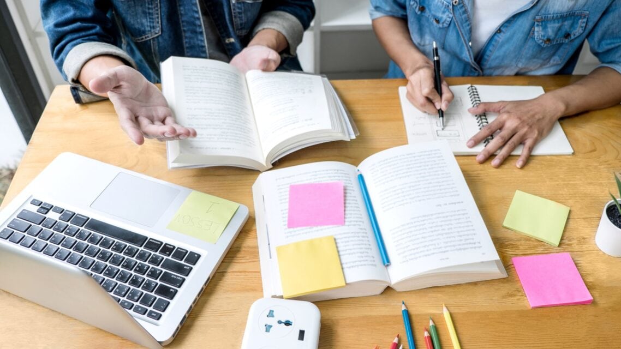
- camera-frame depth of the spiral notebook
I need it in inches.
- 38.9 inches
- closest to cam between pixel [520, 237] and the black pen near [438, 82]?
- pixel [520, 237]
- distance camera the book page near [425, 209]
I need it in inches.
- 32.3 inches
